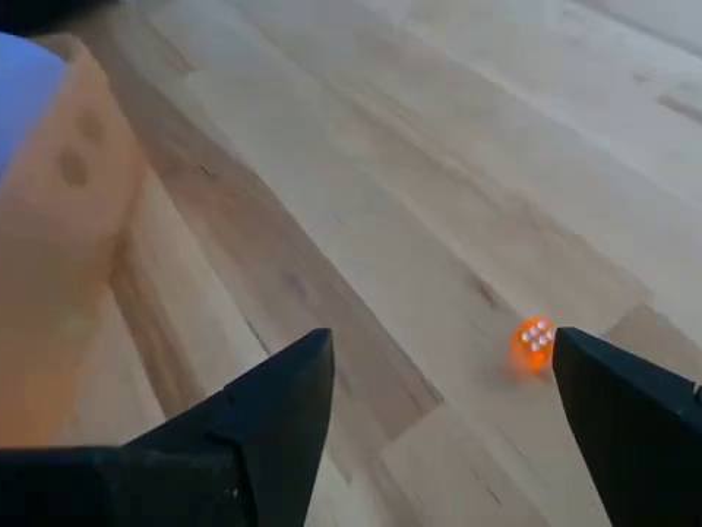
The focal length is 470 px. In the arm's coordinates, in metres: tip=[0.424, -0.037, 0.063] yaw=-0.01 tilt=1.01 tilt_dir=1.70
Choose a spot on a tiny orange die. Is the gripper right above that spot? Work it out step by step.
Tiny orange die: at (531, 344)
Where the gripper would land: (481, 432)
Error right in the image ≈ 0.022 m
Error up in the image ≈ 0.029 m
Image right, in the arm's axes = (cos(yaw), sin(yaw)) = (cos(-0.01), sin(-0.01)) = (1.000, -0.010)
Image up, in the arm's axes = (-sin(yaw), cos(yaw)) = (0.010, 1.000)
Move = error right · image right + error up · image up = 0.022 · (1.000, -0.010) + 0.029 · (0.010, 1.000) = (0.022, 0.029) m
New position = tip + move = (0.424, -0.037) + (0.022, 0.029) = (0.446, -0.008) m
Length of the move = √(0.022² + 0.029²) = 0.036 m
Lined up (within 0.02 m)? 0.036 ≥ 0.02, so no
